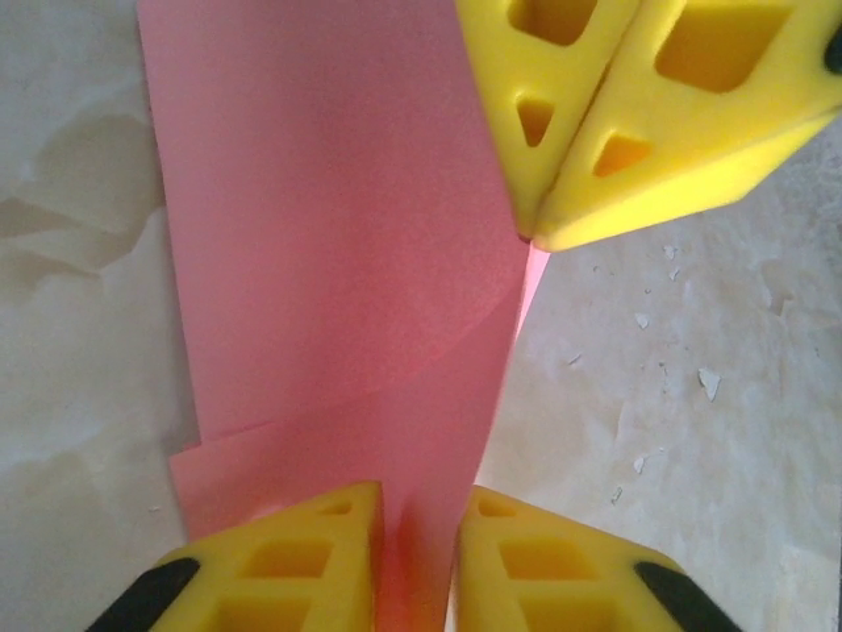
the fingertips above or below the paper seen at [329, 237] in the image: below
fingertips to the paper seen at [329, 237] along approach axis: 5 cm
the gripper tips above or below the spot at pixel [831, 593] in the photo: above
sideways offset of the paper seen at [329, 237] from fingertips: 2 cm left
